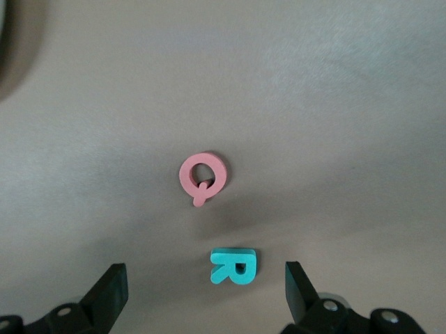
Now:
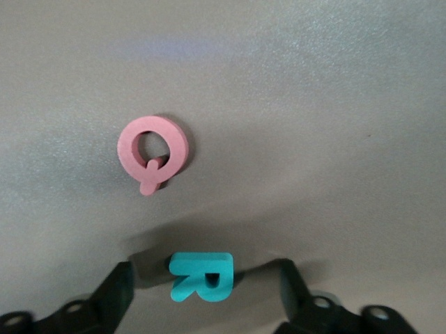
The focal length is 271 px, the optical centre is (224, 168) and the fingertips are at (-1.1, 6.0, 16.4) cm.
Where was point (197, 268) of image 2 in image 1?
[230, 259]
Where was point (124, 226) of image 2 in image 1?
[179, 227]
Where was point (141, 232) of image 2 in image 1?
[191, 232]
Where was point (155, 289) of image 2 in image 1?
[199, 274]
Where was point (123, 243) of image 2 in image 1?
[177, 240]
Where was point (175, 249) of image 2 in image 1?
[215, 245]
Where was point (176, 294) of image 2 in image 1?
[214, 278]
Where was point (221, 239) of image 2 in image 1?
[247, 239]
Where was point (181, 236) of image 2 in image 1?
[219, 236]
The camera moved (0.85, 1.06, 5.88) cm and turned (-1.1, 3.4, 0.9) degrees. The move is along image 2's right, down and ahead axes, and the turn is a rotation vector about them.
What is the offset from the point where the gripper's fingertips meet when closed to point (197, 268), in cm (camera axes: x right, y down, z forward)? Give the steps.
In image 1: (230, 259)
Lens distortion: small, but the parallax is too slight for a reliable depth
Estimated depth ~ 14.1 cm
Right of the camera = (x - centre x) * depth / focal length = (197 - 224) * 14.1 / 271 = -1.4 cm
Down from the camera = (y - centre y) * depth / focal length = (268 - 168) * 14.1 / 271 = 5.2 cm
Offset = (right, down, depth) - fingertips = (-1.4, 5.2, 14.1) - (-1.1, 6.0, 16.4) = (-0.3, -0.8, -2.3) cm
Would the fingertips close on that exact spot? yes
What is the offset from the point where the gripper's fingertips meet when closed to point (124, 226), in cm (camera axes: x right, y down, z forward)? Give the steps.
In image 1: (179, 227)
Lens distortion: small
Corrected for the turn = (179, 227) rotated by (1.1, -3.4, -0.9) degrees = (163, 223)
Parallax in x = 163 - 124 = 39 px
Pixels from centre = 163 - 224 = -61 px
Depth = (focal length * move right - pixels from centre * move ahead) / parallax = (271 * 0.85 - (-61) * 5.88) / 39 = (230.35 - (-358.68)) / 39 = 589.03 / 39 = 15.1 cm
Right of the camera = (x - centre x) * depth / focal length = (124 - 224) * 15.1 / 271 = -5.6 cm
Down from the camera = (y - centre y) * depth / focal length = (226 - 168) * 15.1 / 271 = 3.2 cm
Offset = (right, down, depth) - fingertips = (-5.6, 3.2, 15.1) - (-1.1, 6.0, 16.4) = (-4.5, -2.8, -1.3) cm
Would the fingertips close on that exact spot? no
